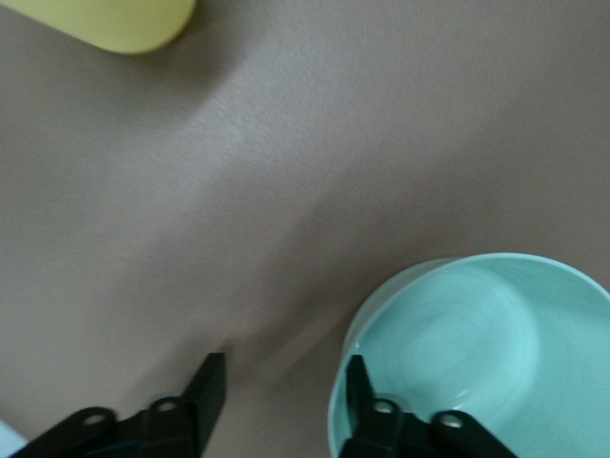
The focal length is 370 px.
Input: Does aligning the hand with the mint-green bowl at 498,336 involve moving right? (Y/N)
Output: Y
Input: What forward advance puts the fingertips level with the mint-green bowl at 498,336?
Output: 9 mm.
